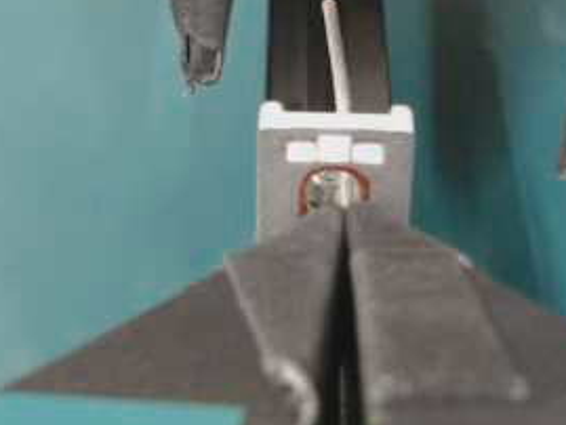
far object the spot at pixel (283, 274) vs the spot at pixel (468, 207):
The spot at pixel (468, 207)
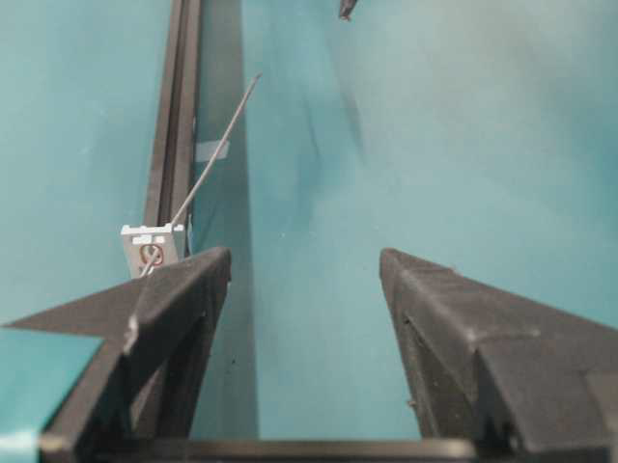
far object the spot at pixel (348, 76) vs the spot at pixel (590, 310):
The spot at pixel (348, 76)
